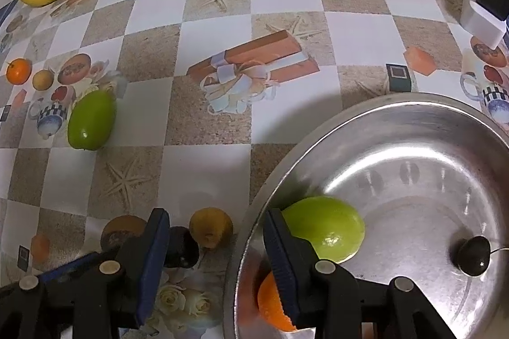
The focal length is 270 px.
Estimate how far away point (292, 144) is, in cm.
18.1
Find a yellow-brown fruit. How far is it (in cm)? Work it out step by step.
Location: (210, 226)
Opposite edges: (192, 237), (229, 216)
Apparent size = sqrt((229 - 192)^2 + (237 - 216)^2) = 43 px
Actual size: about 2.6 cm
Distance = focal length * actual size / apparent size = 270 * 2.6 / 43 = 16.3 cm
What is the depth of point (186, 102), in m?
0.214
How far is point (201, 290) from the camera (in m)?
0.164
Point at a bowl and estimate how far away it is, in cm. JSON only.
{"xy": [438, 116], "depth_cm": 13.2}
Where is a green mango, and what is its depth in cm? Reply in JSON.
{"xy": [327, 233], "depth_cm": 12.7}
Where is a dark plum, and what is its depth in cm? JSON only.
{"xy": [181, 251], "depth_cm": 15.8}
